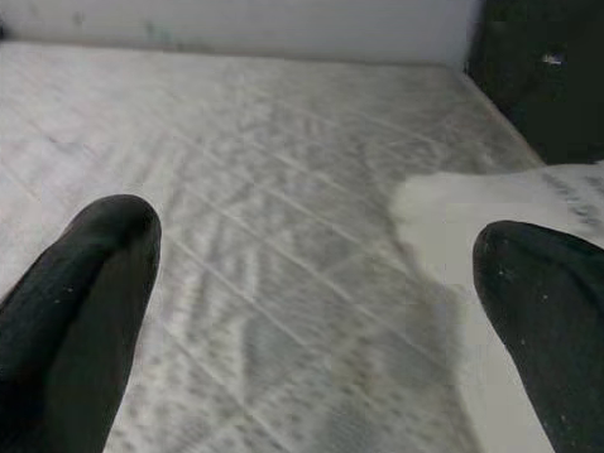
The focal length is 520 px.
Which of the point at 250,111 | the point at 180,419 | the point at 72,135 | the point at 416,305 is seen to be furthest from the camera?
the point at 250,111

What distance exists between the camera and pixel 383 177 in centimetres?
85.2

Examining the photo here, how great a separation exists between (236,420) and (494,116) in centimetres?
86.9

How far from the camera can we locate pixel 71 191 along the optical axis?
2.433ft

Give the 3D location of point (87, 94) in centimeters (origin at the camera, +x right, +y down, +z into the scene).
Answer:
(-44.2, -27.4, 102.8)

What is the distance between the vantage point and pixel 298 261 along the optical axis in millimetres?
660

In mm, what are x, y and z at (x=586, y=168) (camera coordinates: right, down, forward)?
(338, -70, 613)

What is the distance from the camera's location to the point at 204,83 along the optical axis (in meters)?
1.122

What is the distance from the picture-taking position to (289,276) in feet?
2.081

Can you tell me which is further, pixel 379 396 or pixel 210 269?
pixel 210 269

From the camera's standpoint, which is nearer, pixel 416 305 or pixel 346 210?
pixel 416 305

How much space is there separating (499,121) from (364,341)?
69.0 centimetres

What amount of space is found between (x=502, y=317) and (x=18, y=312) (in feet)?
0.258

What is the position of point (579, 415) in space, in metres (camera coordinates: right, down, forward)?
(0.039, 0.026, 0.074)

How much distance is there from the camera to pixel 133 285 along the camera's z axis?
8.8 centimetres

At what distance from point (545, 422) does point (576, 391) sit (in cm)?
1.2

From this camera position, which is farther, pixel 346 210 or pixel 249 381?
pixel 346 210

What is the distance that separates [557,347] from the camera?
7.8cm

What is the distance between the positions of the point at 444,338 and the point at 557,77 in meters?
0.592

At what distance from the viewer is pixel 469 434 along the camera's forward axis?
1.594ft

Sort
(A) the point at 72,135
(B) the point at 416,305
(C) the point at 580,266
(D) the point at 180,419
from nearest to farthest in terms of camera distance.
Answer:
(C) the point at 580,266, (D) the point at 180,419, (B) the point at 416,305, (A) the point at 72,135

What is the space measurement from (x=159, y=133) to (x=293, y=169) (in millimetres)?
263

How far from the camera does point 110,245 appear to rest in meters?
0.078
